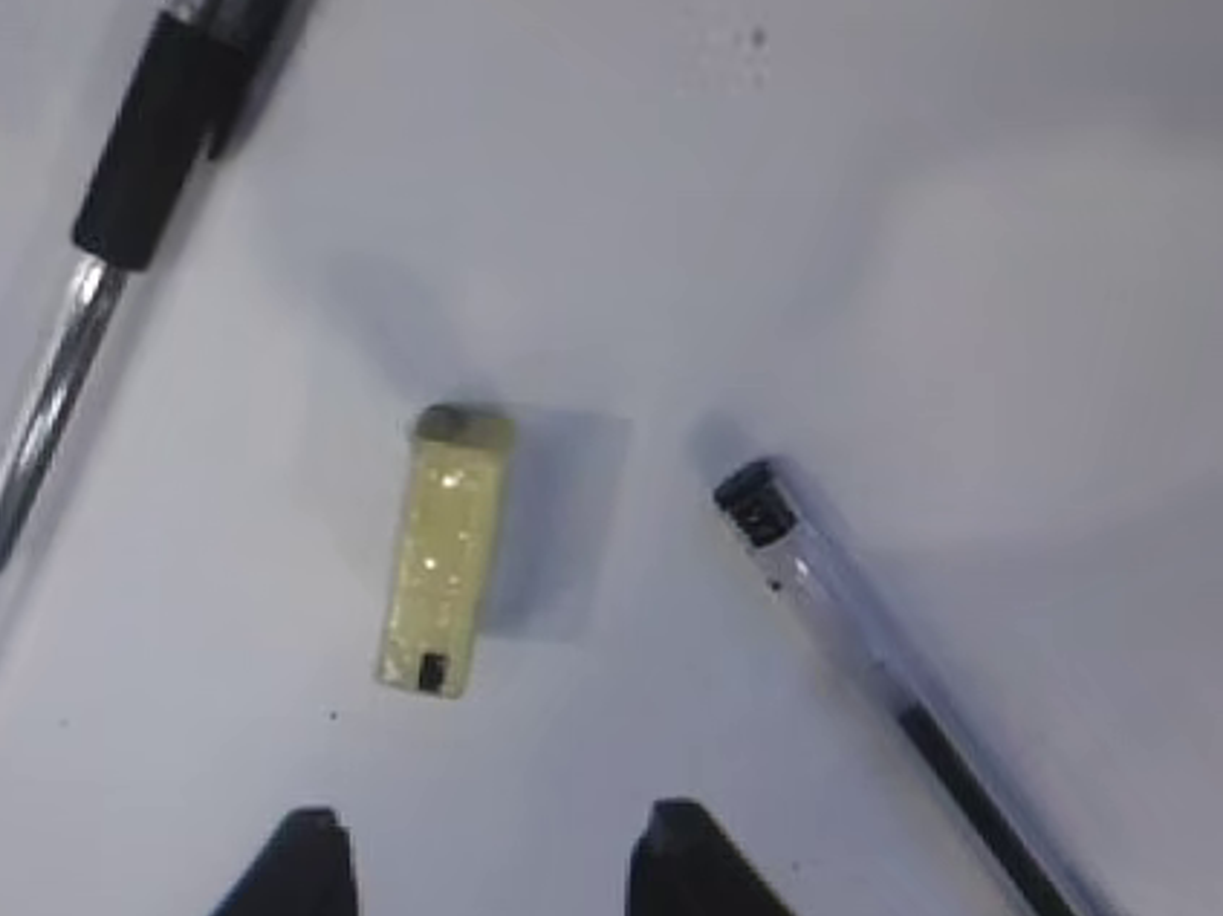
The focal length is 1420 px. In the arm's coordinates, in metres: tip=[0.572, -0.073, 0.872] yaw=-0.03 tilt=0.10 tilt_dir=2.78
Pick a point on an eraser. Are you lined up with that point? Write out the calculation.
Eraser: at (440, 590)
Where the gripper would land: (523, 527)
Offset right in the picture ≈ -0.009 m
Offset up in the picture ≈ 0.000 m
Picture right, in the arm's axes = (cos(yaw), sin(yaw)) = (cos(-0.03), sin(-0.03)) = (1.000, -0.030)
Picture up, in the arm's axes = (-sin(yaw), cos(yaw)) = (0.030, 1.000)
Move = offset right * picture right + offset up * picture up = -0.009 * (1.000, -0.030) + 0.000 * (0.030, 1.000) = (-0.009, 0.000) m
Target = tip + move = (0.572, -0.073) + (-0.009, 0.000) = (0.563, -0.073) m
Distance to move = sqrt((-0.009)^2 + 0.000^2) = 0.009 m
Lined up (within 0.02 m)? 0.009 < 0.02, so yes
